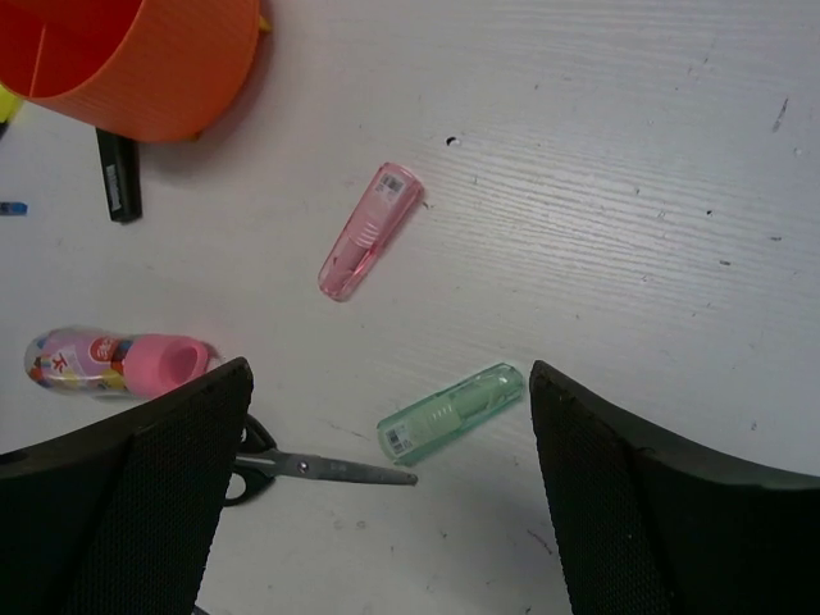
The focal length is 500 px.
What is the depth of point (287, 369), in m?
0.314
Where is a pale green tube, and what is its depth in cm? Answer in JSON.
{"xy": [411, 434], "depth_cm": 26.9}
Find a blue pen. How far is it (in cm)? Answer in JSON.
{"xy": [7, 208], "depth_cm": 41.9}
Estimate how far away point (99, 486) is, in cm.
7.7
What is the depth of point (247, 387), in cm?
14.9
